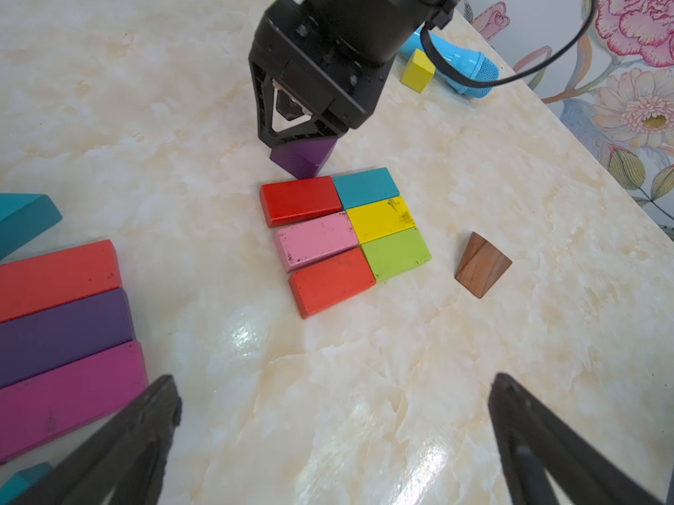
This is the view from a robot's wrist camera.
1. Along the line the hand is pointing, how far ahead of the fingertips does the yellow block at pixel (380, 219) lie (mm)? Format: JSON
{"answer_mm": 176}
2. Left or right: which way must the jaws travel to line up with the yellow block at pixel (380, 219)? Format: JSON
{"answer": "right"}
